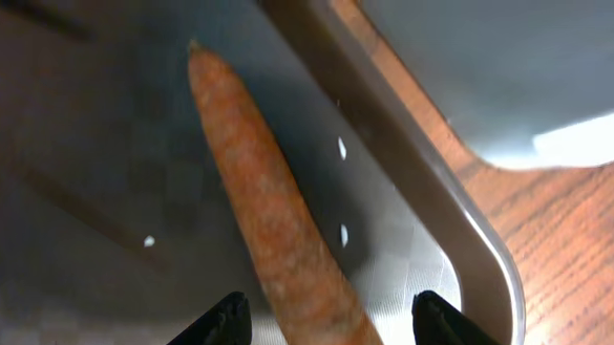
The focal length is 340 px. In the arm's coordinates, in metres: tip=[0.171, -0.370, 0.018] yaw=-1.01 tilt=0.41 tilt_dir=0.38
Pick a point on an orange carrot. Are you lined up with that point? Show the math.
Orange carrot: at (274, 219)
Where the gripper would land: (325, 309)
Gap right in the image ~ -0.014 m
Gap up in the image ~ 0.024 m
Image right, in the arm's axes = (cos(yaw), sin(yaw)) = (cos(-1.01), sin(-1.01)) = (0.532, -0.847)
Image up, in the arm's axes = (-sin(yaw), cos(yaw)) = (0.847, 0.532)
Move = gap right * image right + gap up * image up = -0.014 * (0.532, -0.847) + 0.024 * (0.847, 0.532) = (0.013, 0.025) m
Target = tip + move = (0.171, -0.370) + (0.013, 0.025) = (0.184, -0.345) m
Length of the move = sqrt(0.013**2 + 0.025**2) = 0.028 m
Lined up (within 0.02 m)? 0.028 >= 0.02, so no
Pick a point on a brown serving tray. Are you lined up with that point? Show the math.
Brown serving tray: at (431, 219)
Where the gripper would land: (325, 309)
Gap right in the image ~ 0.038 m
Gap up in the image ~ 0.022 m
Image right, in the arm's axes = (cos(yaw), sin(yaw)) = (cos(-1.01), sin(-1.01)) = (0.532, -0.847)
Image up, in the arm's axes = (-sin(yaw), cos(yaw)) = (0.847, 0.532)
Move = gap right * image right + gap up * image up = 0.038 * (0.532, -0.847) + 0.022 * (0.847, 0.532) = (0.039, -0.020) m
Target = tip + move = (0.171, -0.370) + (0.039, -0.020) = (0.210, -0.390) m
Length of the move = sqrt(0.039**2 + (-0.020)**2) = 0.044 m
Lined up (within 0.02 m)? 0.044 >= 0.02, so no
